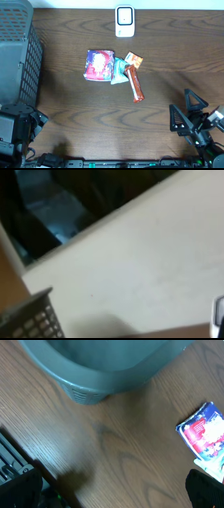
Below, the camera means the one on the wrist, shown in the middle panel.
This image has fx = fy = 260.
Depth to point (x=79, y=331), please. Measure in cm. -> 102.2 centimetres from the camera.
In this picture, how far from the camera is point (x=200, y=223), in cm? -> Estimated at 62.3 centimetres.
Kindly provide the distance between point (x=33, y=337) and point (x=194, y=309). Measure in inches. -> Estimated: 16.5 inches.
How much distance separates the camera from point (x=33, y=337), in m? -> 0.600 metres, roughly.
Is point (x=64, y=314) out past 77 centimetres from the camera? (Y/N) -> Y.
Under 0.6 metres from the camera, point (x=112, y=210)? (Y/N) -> N.
